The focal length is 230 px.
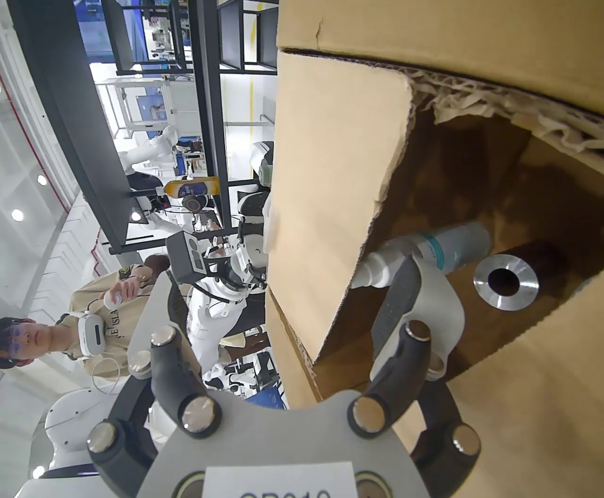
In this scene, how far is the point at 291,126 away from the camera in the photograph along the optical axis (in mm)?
134

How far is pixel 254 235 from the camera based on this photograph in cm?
34.9

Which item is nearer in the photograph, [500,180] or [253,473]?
[253,473]

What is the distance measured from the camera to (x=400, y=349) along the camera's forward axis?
0.07 metres

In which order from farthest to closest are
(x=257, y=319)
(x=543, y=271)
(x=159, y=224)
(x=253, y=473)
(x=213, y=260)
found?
(x=159, y=224) → (x=257, y=319) → (x=213, y=260) → (x=543, y=271) → (x=253, y=473)

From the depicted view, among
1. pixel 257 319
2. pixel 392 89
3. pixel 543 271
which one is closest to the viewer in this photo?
pixel 392 89

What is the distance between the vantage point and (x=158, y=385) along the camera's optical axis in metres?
0.07

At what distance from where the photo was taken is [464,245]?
150mm

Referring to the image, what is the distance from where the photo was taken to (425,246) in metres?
0.14

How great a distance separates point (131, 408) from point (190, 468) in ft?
0.12

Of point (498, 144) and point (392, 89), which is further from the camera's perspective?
point (498, 144)

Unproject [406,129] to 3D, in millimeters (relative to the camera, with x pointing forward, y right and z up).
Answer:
(71, 36, 42)

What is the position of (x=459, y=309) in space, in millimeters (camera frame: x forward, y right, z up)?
(79, 58, -19)

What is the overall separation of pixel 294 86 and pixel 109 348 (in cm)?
106.6

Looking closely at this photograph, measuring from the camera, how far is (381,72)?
0.239ft

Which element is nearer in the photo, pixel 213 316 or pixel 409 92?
pixel 409 92

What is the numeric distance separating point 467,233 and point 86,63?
93.5cm

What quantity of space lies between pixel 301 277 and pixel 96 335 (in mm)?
965

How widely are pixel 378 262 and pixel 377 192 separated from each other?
63mm

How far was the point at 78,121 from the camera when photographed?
0.48 meters

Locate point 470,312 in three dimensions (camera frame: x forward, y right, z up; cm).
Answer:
(20.7, 16.4, -5.3)

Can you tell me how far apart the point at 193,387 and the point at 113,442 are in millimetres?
26

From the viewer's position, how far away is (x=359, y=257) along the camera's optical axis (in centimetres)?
11.5
